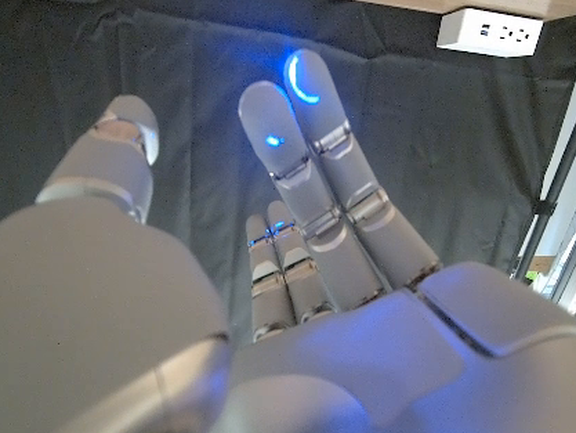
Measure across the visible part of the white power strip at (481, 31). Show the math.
Real span ≈ 15.3 cm
Edges: (441, 25), (536, 40)
Apparent span = √((536 - 441)² + (40 - 25)²) = 96 px
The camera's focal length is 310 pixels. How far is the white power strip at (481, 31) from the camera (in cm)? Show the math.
Distance = focal length · real span / apparent span = 310 · 15.3 / 96 = 49.4 cm
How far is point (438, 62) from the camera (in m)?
0.55
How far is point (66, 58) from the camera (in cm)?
46.5
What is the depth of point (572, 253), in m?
1.64
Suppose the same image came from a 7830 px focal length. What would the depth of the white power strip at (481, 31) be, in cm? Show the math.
Distance = focal length · real span / apparent span = 7830 · 15.3 / 96 = 1247.9 cm
